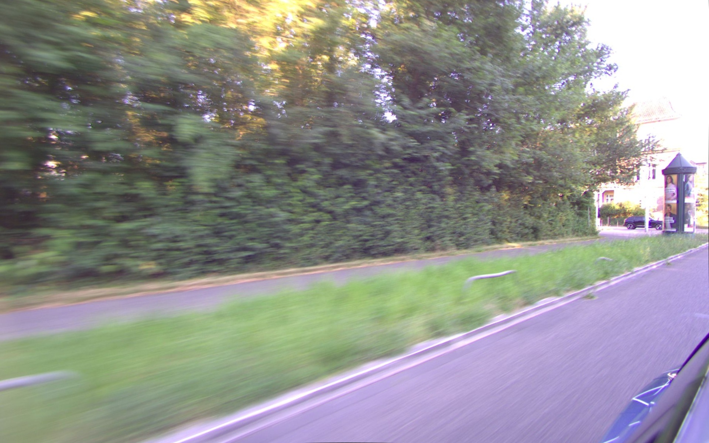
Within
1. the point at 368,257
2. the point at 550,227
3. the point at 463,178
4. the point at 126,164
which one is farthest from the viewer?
the point at 550,227

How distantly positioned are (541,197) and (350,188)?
1300 centimetres

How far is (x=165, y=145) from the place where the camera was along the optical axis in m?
7.57

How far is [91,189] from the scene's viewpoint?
6.65 m

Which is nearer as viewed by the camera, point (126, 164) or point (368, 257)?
point (126, 164)

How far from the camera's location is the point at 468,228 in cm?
1358

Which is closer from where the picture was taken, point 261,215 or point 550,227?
point 261,215

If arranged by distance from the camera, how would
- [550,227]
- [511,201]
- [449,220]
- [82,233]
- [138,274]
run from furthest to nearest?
[550,227]
[511,201]
[449,220]
[138,274]
[82,233]

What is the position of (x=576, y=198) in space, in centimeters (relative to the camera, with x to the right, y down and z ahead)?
(1320, -105, 2134)

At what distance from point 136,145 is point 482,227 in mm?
11816

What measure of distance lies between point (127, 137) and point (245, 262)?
343 cm

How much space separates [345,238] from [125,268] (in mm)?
5130

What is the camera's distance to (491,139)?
13.5m

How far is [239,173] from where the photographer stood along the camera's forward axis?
8338 mm

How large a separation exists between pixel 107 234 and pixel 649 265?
1380cm

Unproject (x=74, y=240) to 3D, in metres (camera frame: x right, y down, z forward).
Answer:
(-4.88, 0.39, 6.49)

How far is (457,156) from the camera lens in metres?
12.7

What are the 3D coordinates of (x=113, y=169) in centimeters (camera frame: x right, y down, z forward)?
(-450, -87, 697)

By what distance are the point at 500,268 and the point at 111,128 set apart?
7745 millimetres

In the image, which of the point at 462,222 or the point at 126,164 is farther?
the point at 462,222

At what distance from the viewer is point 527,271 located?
21.8 ft

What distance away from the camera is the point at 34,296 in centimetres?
603

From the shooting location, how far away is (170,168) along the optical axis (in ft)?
23.9
